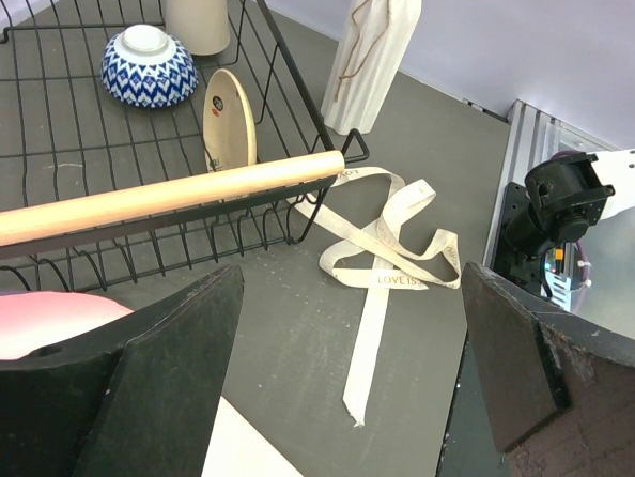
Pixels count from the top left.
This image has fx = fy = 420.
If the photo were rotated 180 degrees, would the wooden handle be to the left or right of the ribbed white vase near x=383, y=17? right
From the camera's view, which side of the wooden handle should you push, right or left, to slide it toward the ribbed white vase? left
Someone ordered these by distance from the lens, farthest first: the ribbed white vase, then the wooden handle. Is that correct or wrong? correct
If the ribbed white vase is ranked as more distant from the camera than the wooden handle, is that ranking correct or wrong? correct
